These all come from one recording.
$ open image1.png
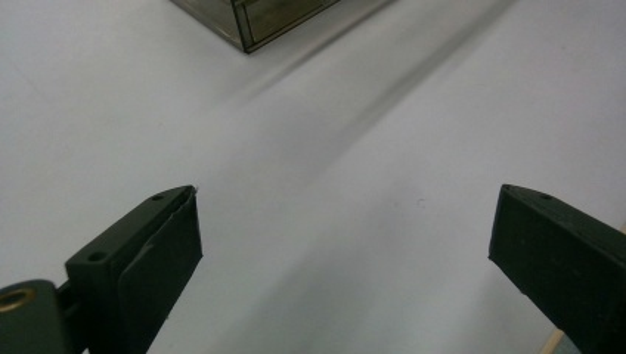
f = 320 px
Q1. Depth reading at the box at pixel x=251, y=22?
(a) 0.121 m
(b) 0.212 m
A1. b

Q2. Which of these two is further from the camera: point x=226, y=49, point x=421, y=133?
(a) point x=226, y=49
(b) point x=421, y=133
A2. a

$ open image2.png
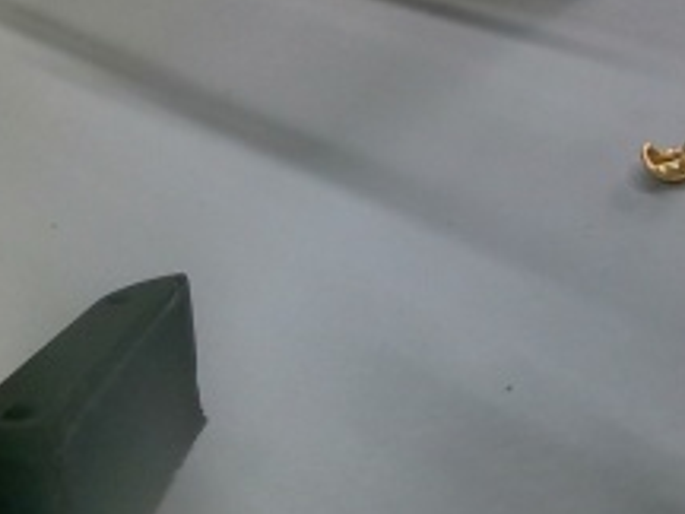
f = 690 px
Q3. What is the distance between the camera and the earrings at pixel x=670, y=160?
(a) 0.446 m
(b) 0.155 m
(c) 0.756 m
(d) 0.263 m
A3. b

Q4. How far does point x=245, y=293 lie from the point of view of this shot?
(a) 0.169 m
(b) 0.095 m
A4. a

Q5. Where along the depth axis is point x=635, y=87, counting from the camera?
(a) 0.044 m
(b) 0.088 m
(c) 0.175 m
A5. c

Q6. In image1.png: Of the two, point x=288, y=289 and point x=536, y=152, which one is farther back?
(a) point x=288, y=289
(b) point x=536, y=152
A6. b

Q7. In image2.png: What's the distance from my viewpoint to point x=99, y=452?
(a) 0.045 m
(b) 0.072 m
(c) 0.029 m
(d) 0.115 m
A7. b

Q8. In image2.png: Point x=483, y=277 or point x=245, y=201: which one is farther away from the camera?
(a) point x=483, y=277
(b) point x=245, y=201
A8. b

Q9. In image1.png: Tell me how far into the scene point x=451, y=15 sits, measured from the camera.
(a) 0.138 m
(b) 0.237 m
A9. b

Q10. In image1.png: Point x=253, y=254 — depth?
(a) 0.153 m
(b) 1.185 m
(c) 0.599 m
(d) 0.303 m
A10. a

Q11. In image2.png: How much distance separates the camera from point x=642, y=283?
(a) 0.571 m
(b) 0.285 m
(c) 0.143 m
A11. c

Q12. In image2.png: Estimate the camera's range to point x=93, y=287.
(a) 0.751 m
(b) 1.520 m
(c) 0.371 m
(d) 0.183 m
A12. d

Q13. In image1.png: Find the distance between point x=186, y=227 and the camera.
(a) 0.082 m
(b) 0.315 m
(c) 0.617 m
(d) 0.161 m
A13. a

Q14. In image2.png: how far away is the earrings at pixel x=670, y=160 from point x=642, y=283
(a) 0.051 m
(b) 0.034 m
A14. b

